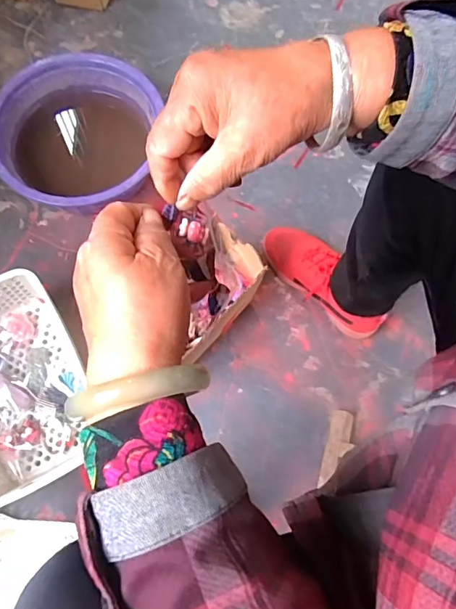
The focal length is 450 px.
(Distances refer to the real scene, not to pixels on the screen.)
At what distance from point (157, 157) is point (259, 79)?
70 millimetres

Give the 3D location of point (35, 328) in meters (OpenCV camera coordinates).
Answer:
(-0.320, 0.040, 0.727)

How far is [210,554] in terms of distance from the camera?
19.6 centimetres

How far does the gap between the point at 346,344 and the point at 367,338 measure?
3.7cm

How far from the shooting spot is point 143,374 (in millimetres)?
212

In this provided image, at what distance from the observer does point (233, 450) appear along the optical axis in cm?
70.8

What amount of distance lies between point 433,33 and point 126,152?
0.696 meters

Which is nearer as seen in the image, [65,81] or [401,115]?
[401,115]

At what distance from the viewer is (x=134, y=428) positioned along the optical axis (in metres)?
0.202

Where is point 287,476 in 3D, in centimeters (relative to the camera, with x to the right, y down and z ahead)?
(8.8, 26.4, 70.1)

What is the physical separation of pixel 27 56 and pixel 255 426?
874 millimetres

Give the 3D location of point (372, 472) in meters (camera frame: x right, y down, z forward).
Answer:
(0.102, 0.121, 0.333)

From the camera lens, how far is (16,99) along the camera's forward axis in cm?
76.3

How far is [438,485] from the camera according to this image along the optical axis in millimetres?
221

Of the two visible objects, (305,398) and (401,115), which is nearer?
(401,115)

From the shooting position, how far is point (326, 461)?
2.280 ft

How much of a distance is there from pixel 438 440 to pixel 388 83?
187 mm

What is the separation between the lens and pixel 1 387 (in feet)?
2.199

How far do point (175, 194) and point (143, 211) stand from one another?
23mm

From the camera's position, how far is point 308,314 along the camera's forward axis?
2.573 ft
